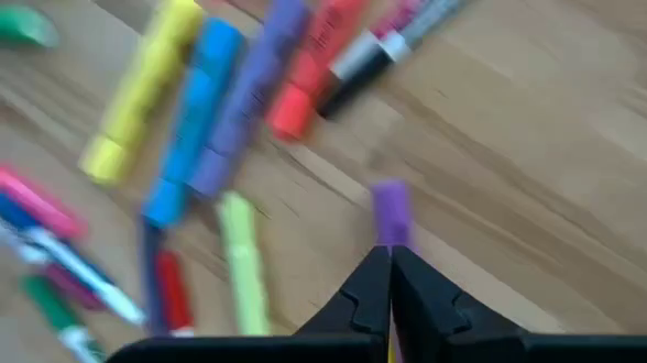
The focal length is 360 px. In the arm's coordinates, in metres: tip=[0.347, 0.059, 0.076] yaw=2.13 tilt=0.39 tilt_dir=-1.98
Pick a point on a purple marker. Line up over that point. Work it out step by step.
Purple marker: pixel (265, 64)
Spot straight below the gripper: (414, 227)
Error right in the image ≈ -0.078 m
Error up in the image ≈ 0.086 m
Image right, in the arm's axes = (cos(yaw), sin(yaw)) = (cos(2.13), sin(2.13)) = (-0.531, 0.848)
Image up, in the arm's axes = (-sin(yaw), cos(yaw)) = (-0.848, -0.531)
Move = error right × image right + error up × image up = -0.078 × (-0.531, 0.848) + 0.086 × (-0.848, -0.531) = (-0.032, -0.112) m
Goal = tip + move = (0.347, 0.059) + (-0.032, -0.112) = (0.315, -0.053) m
Distance to move = √((-0.032)² + (-0.112)²) = 0.116 m
Lined up already (within 0.02 m)? 0.116 ≥ 0.02, so no
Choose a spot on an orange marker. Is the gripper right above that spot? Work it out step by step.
Orange marker: pixel (333, 25)
Spot straight below the gripper: (414, 227)
Error right in the image ≈ -0.042 m
Error up in the image ≈ 0.104 m
Image right, in the arm's axes = (cos(yaw), sin(yaw)) = (cos(2.13), sin(2.13)) = (-0.531, 0.848)
Image up, in the arm's axes = (-sin(yaw), cos(yaw)) = (-0.848, -0.531)
Move = error right × image right + error up × image up = -0.042 × (-0.531, 0.848) + 0.104 × (-0.848, -0.531) = (-0.066, -0.091) m
Goal = tip + move = (0.347, 0.059) + (-0.066, -0.091) = (0.281, -0.032) m
Distance to move = √((-0.066)² + (-0.091)²) = 0.112 m
Lined up (within 0.02 m)? 0.112 ≥ 0.02, so no
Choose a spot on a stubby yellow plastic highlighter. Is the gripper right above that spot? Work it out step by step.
Stubby yellow plastic highlighter: pixel (236, 210)
Spot straight below the gripper: (414, 227)
Error right in the image ≈ -0.095 m
Error up in the image ≈ 0.008 m
Image right, in the arm's axes = (cos(yaw), sin(yaw)) = (cos(2.13), sin(2.13)) = (-0.531, 0.848)
Image up, in the arm's axes = (-sin(yaw), cos(yaw)) = (-0.848, -0.531)
Move = error right × image right + error up × image up = -0.095 × (-0.531, 0.848) + 0.008 × (-0.848, -0.531) = (0.044, -0.085) m
Goal = tip + move = (0.347, 0.059) + (0.044, -0.085) = (0.391, -0.026) m
Distance to move = √(0.044² + (-0.085)²) = 0.096 m
Lined up (within 0.02 m)? 0.096 ≥ 0.02, so no
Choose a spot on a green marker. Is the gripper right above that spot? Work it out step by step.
Green marker: pixel (77, 340)
Spot straight below the gripper: (414, 227)
Error right in the image ≈ -0.209 m
Error up in the image ≈ -0.078 m
Image right, in the arm's axes = (cos(yaw), sin(yaw)) = (cos(2.13), sin(2.13)) = (-0.531, 0.848)
Image up, in the arm's axes = (-sin(yaw), cos(yaw)) = (-0.848, -0.531)
Move = error right × image right + error up × image up = -0.209 × (-0.531, 0.848) + (-0.078) × (-0.848, -0.531) = (0.177, -0.136) m
Goal = tip + move = (0.347, 0.059) + (0.177, -0.136) = (0.524, -0.077) m
Distance to move = √(0.177² + (-0.136)²) = 0.223 m
Lined up (within 0.02 m)? 0.223 ≥ 0.02, so no
